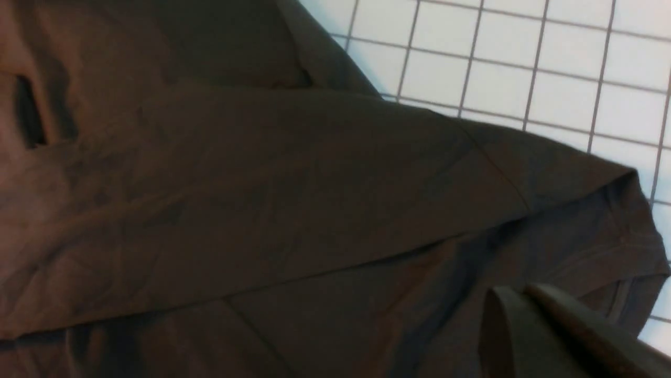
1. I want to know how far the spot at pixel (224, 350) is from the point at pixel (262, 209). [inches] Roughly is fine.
4 inches
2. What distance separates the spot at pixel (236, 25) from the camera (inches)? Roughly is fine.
15 inches
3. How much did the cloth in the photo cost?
Can't tell from the photo.
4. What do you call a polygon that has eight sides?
A polygon with eight sides is called an octagon.
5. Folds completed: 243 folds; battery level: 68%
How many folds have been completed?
243 folds
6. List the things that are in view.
Dark fabric, white gridded surface, blurry dark gripper part.
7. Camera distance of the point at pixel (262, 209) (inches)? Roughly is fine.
14 inches
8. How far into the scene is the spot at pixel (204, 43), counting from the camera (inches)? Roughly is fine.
15 inches
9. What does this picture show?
A dark brownish piece of fabric lies spread and folded over a white surface with a grid of dark lines, with a blurry dark object at the lower right edge.
